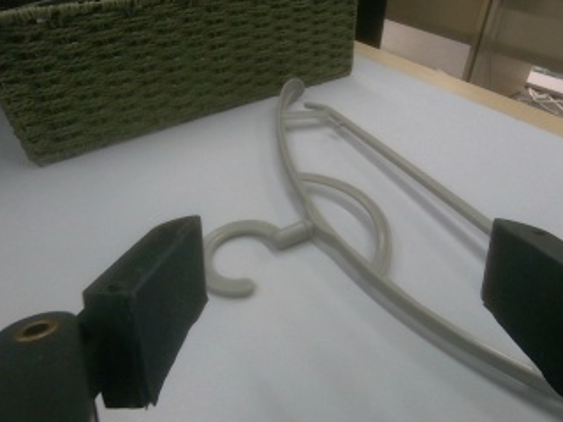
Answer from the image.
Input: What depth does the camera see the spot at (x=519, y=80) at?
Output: 191.7cm
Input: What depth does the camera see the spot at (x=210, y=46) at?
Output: 38.1cm
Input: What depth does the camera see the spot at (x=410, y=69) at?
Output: 56.1cm
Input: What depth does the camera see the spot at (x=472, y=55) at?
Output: 161.2cm
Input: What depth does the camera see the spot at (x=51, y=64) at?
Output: 32.0cm
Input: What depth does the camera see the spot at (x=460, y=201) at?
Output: 28.0cm
